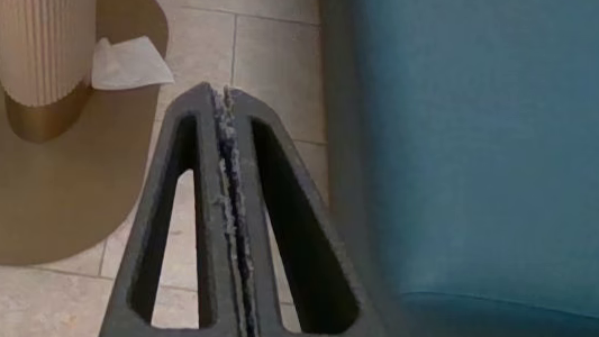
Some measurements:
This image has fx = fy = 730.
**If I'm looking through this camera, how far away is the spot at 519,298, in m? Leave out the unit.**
0.681

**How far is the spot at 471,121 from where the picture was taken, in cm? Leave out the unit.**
78.2

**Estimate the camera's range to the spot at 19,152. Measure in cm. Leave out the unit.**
115.5

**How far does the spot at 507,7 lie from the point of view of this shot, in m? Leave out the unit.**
0.917

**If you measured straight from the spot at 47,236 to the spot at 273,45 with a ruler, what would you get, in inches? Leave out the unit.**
24.9

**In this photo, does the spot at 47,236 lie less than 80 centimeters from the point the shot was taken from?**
no

